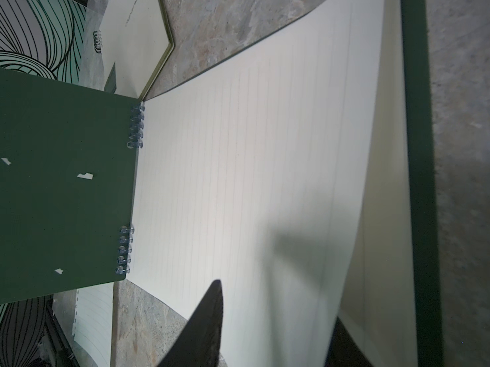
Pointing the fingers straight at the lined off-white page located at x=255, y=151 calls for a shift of 0 cm left and 4 cm up.
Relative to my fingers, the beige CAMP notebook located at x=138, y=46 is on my left.
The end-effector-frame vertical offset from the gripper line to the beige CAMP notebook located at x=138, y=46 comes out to 9 cm up.
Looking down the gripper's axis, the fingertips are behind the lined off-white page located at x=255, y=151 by 6 cm.
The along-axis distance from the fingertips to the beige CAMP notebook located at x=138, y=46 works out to 26 cm.
